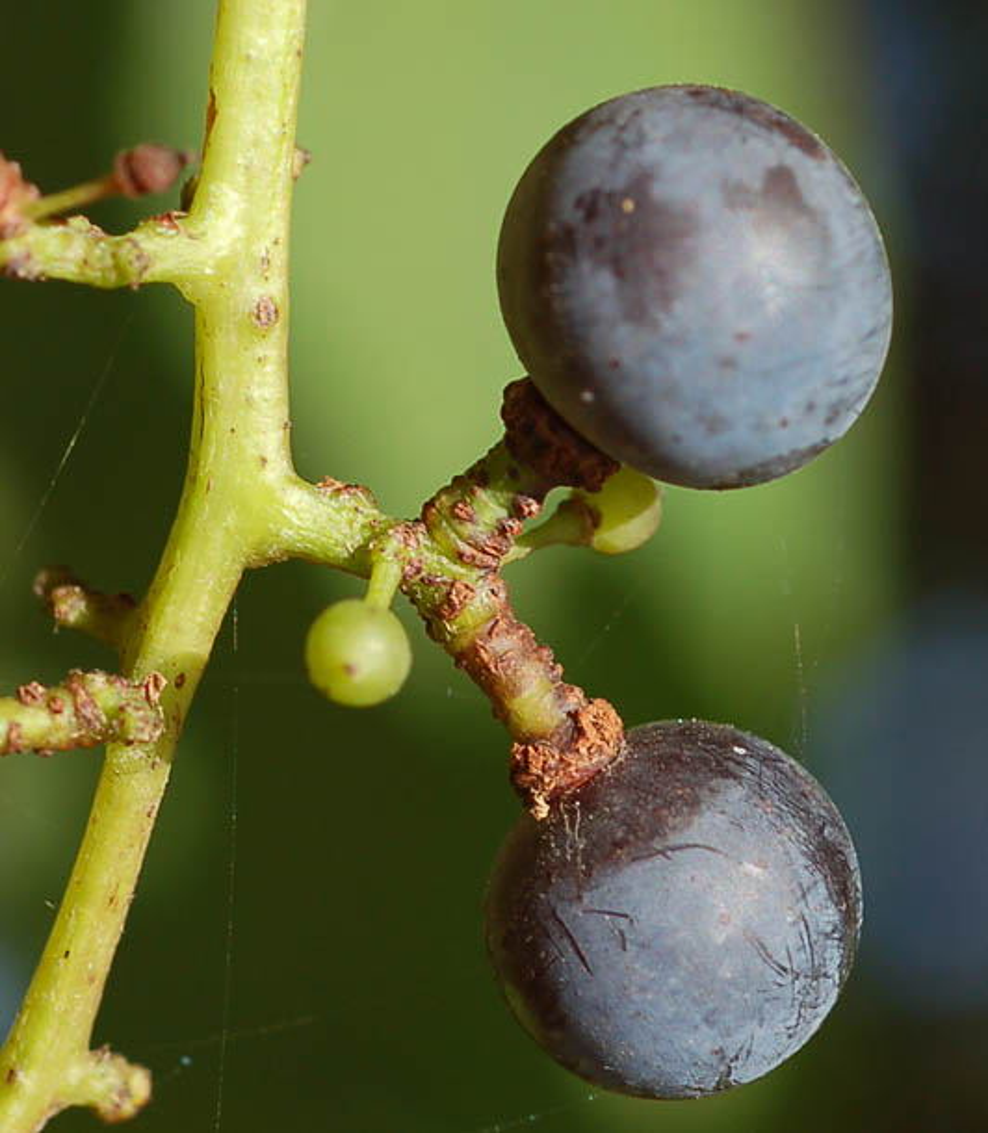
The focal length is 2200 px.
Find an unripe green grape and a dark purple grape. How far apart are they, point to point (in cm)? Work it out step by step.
Unripe green grape: at (357, 652), depth ≈ 6.5 cm
Dark purple grape: at (695, 286), depth ≈ 6.8 cm
Gap across the image ≈ 1.5 cm
Depth gap = 6.8 - 6.5 = 0.3 cm
Distance = sqrt(gap across the image^2 + depth gap^2) = sqrt(1.5^2 + 0.3^2) = 1.5 cm
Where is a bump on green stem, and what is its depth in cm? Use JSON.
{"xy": [84, 606], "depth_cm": 7.7}
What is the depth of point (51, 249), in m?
0.067
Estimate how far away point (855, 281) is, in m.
0.070
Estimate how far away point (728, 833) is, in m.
0.076
